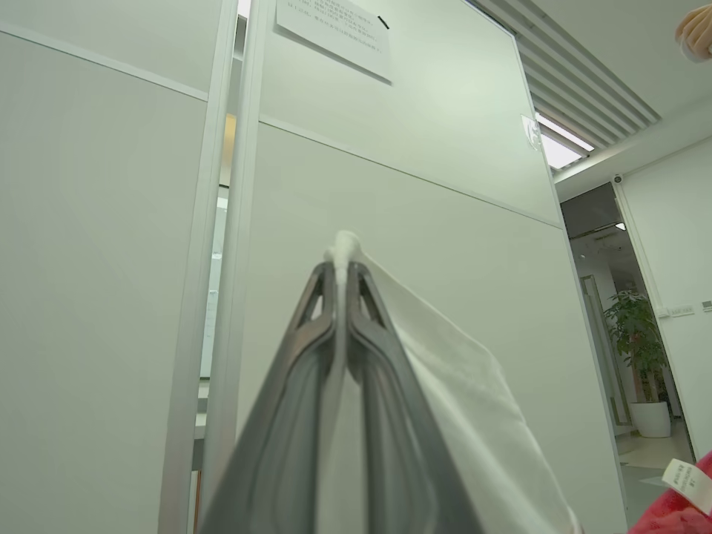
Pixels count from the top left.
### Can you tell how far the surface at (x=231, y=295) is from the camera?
about 476mm

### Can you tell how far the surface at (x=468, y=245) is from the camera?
about 790mm

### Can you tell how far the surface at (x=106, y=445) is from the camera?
about 365mm

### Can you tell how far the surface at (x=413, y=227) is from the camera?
about 706mm

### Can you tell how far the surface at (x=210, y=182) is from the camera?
about 499mm

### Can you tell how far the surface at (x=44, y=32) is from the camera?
about 421mm

